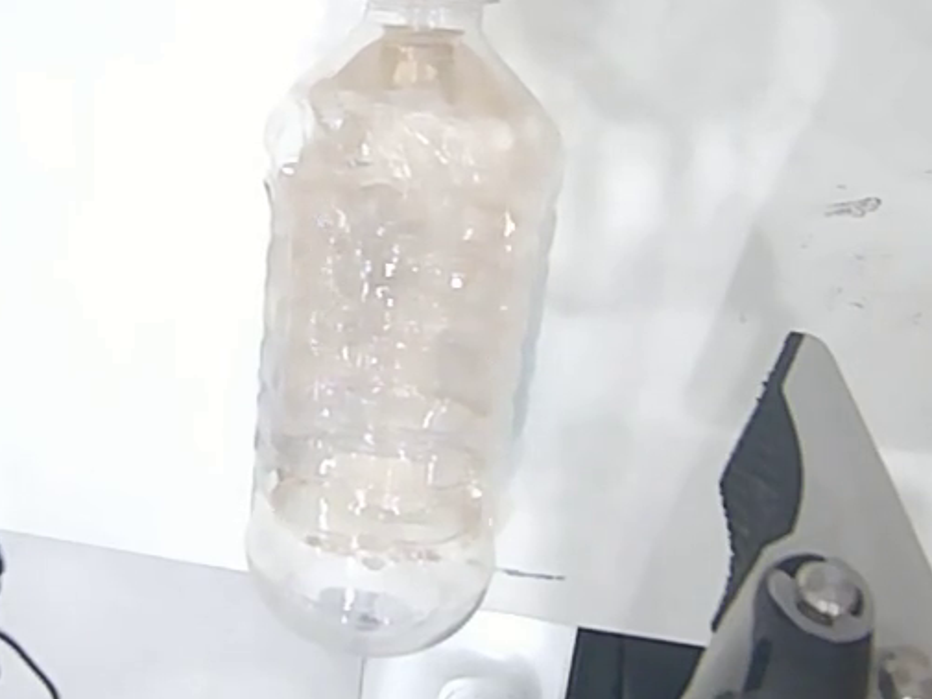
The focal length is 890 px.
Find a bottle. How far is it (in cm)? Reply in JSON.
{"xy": [416, 165], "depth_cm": 18.1}
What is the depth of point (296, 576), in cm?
22.0
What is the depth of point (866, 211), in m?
0.23
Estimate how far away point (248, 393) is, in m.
0.27
